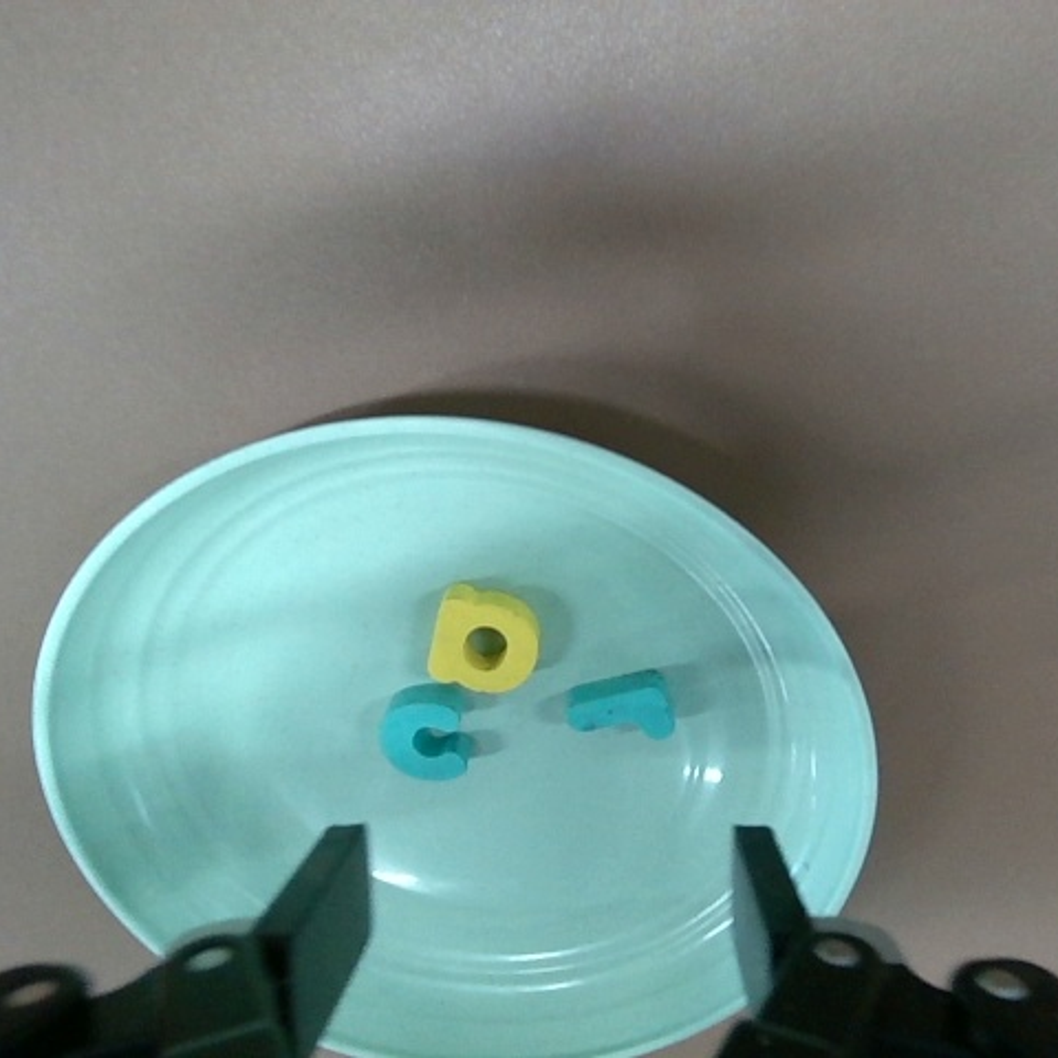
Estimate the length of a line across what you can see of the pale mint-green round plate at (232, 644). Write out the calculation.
True size ~ 19.0 cm
Edges: (36, 737), (871, 737)
Apparent size = 871 - 36 = 835 px
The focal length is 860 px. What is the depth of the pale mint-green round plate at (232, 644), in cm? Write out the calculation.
Distance from the camera = focal length * true size / apparent size = 860 * 19.0 / 835 = 19.6 cm
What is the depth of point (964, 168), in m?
0.16
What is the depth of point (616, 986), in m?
0.24
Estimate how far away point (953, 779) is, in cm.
22.7
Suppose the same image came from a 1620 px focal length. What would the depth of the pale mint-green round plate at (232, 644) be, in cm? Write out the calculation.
Distance from the camera = focal length * true size / apparent size = 1620 * 19.0 / 835 = 36.9 cm
